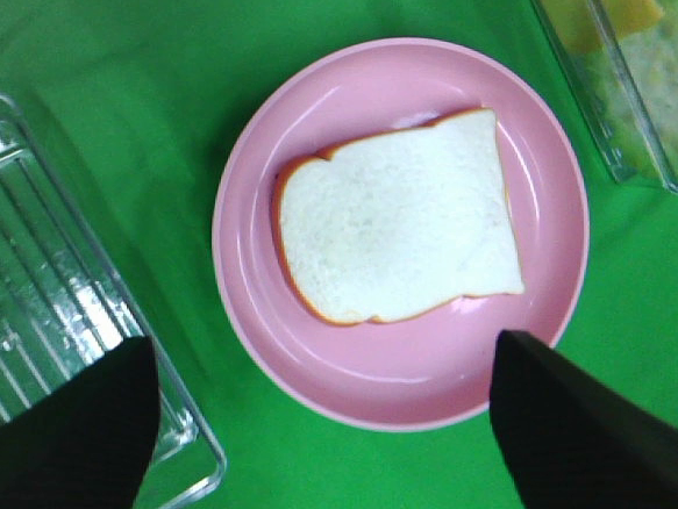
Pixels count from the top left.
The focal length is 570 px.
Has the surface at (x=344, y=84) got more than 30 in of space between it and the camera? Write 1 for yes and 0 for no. 0
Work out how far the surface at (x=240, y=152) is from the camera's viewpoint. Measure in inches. 10.7 in or so.
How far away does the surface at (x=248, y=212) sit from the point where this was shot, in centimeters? It's about 29.4 cm away.
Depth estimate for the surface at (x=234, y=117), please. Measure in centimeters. 29.9 cm from the camera.
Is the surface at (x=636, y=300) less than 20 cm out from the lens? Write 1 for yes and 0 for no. 0
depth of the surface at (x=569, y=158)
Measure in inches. I'd say 12.7 in.
